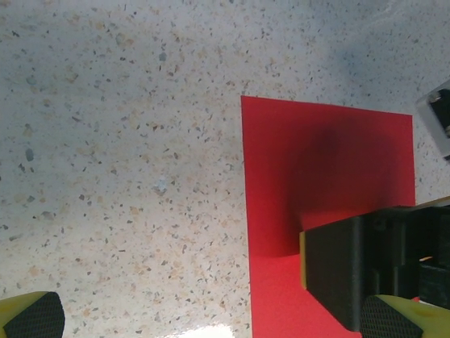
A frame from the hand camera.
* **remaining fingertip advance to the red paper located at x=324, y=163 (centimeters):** 14.9
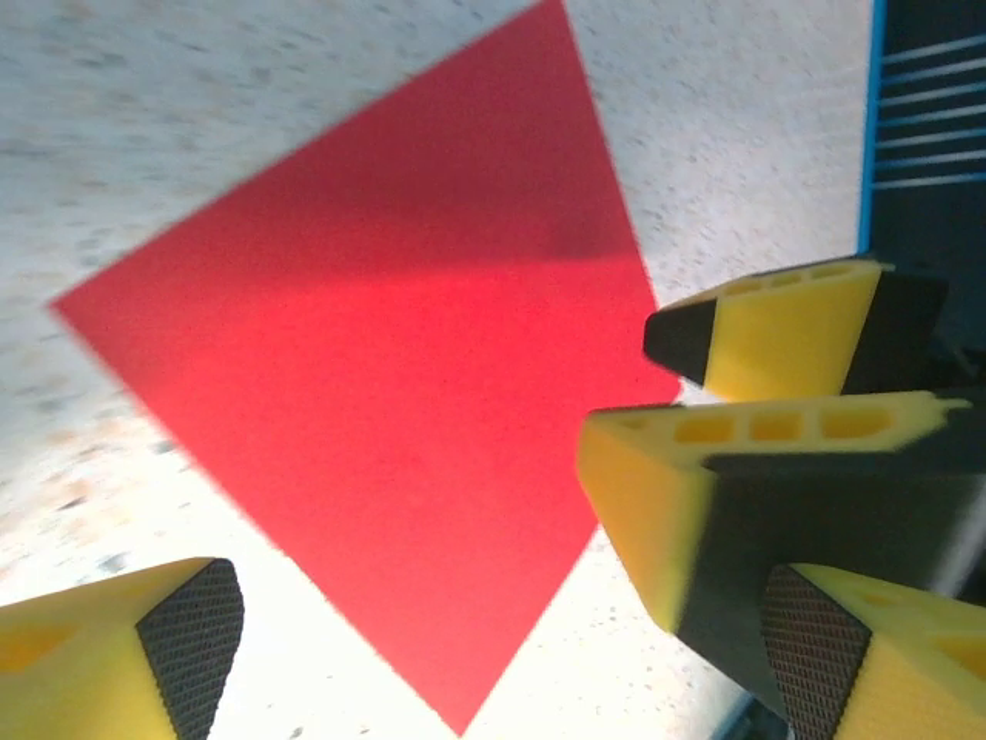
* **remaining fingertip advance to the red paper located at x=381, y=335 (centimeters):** 8.9
